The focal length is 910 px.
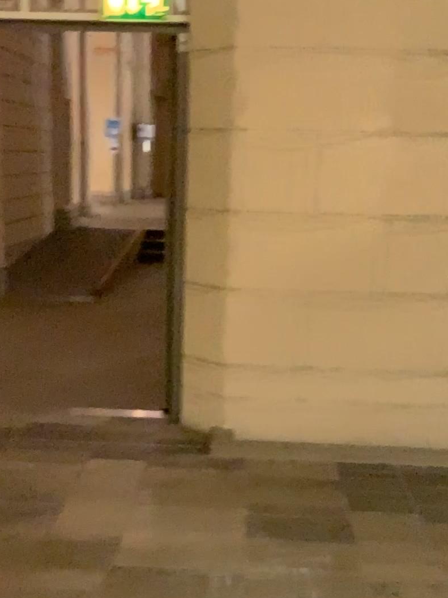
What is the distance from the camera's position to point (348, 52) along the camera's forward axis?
15.2 feet

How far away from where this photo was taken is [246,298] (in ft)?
15.9

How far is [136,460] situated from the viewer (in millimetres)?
4454

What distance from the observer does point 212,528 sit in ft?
12.1

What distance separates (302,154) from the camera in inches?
186

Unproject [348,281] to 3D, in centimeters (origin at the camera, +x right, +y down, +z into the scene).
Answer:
(65, -9, 480)

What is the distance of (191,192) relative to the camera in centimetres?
490

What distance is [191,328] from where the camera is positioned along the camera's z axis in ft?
16.2

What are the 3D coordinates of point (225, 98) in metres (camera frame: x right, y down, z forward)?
(0.01, -1.01, 4.72)

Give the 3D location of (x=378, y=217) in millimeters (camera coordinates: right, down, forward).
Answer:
(791, -411, 4749)

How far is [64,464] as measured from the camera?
14.3 feet

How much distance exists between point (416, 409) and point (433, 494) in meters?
0.74

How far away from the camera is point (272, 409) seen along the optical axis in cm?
491
